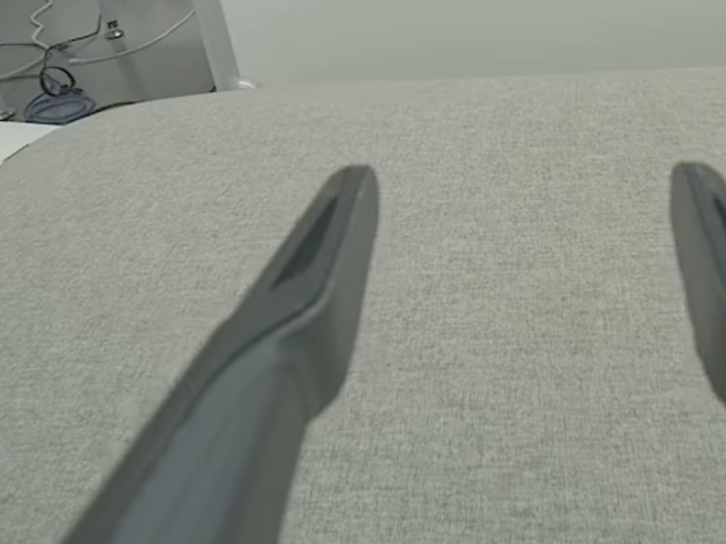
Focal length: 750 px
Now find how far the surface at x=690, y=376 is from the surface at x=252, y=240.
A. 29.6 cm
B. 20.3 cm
B
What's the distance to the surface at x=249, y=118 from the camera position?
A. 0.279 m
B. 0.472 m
B
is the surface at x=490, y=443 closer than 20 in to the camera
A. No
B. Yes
B
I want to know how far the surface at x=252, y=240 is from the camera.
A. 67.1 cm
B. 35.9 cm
B
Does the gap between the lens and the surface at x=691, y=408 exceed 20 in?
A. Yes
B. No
B
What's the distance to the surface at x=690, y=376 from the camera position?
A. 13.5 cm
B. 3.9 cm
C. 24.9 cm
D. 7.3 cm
C
